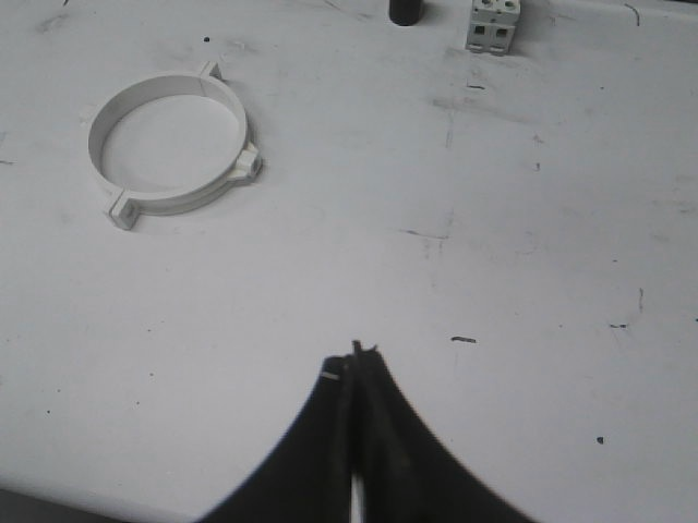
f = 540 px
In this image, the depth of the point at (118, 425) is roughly 12.6 in.
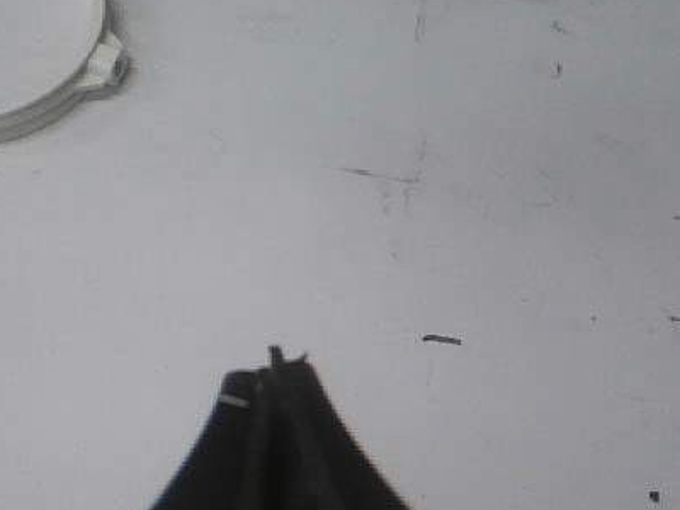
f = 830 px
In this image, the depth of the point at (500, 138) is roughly 15.4 in.
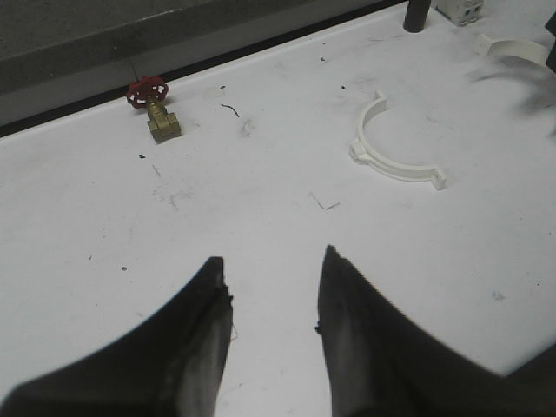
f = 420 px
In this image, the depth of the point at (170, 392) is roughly 2.5 in.
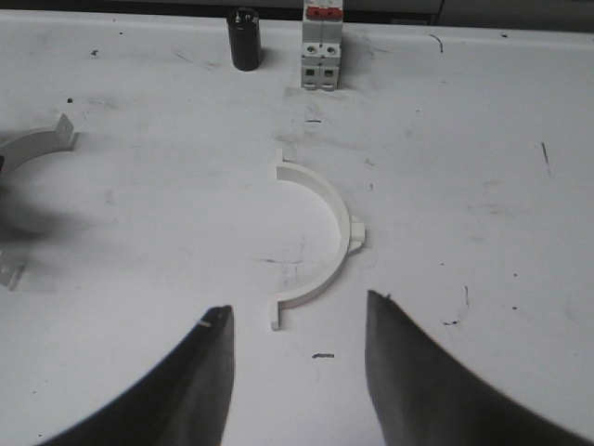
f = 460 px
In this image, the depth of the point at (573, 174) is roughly 16.0 in.
